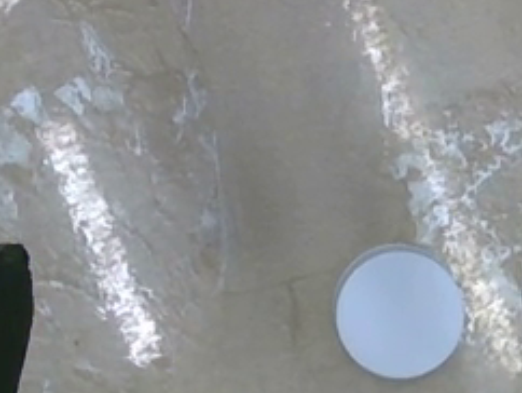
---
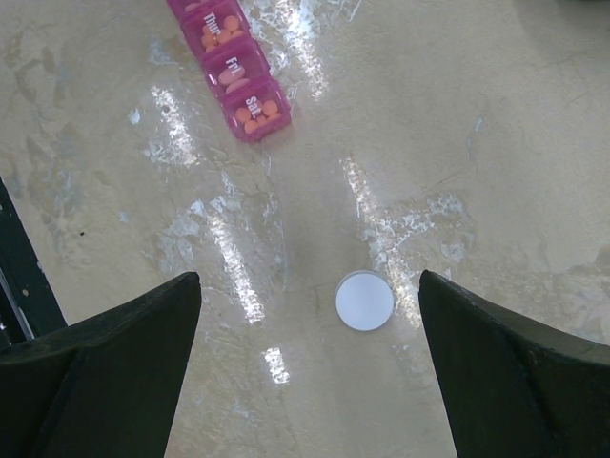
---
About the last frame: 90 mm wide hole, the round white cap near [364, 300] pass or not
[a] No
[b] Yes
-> b
